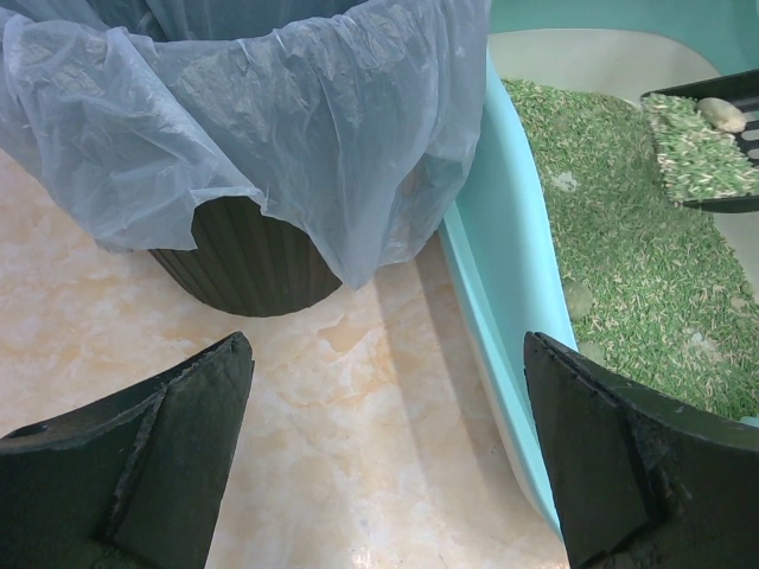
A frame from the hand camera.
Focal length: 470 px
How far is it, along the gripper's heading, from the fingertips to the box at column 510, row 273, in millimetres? 109 millimetres.
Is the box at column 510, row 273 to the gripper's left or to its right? Going by the photo, right.
